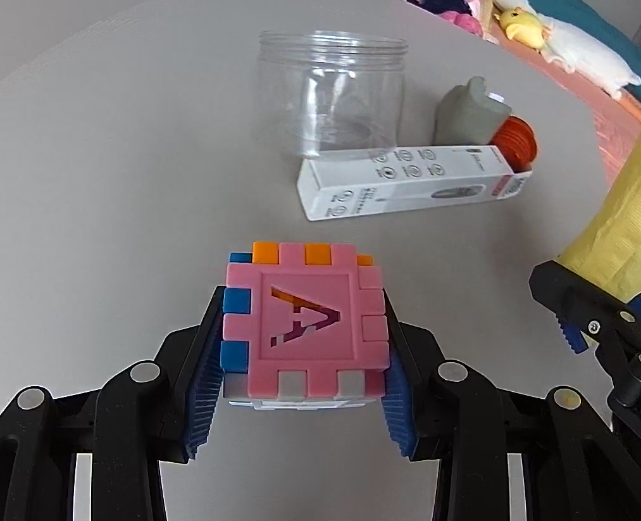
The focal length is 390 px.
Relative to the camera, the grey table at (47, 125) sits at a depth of 19.7 cm.
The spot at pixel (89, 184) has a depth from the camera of 18.6 cm.
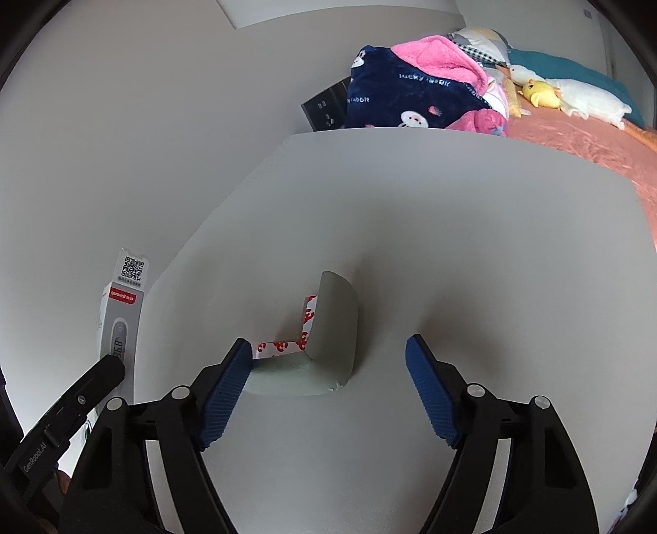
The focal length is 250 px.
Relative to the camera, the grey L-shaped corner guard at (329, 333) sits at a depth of 11.6 cm.
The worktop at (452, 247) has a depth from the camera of 15.0 cm.
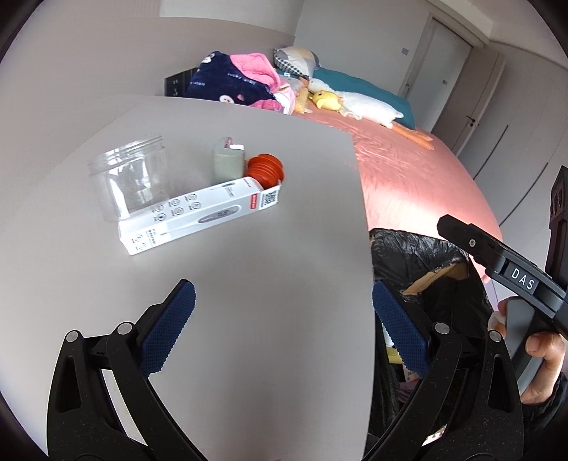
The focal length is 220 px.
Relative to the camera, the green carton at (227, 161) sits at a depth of 19.7 cm.
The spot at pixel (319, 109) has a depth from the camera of 131.2 cm.
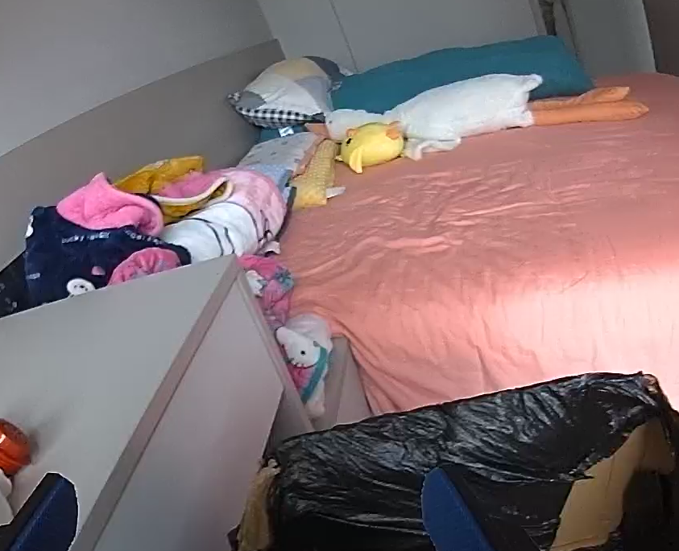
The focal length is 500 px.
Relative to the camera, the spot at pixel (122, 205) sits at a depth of 71.8 cm.
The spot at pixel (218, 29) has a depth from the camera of 194.5 cm.
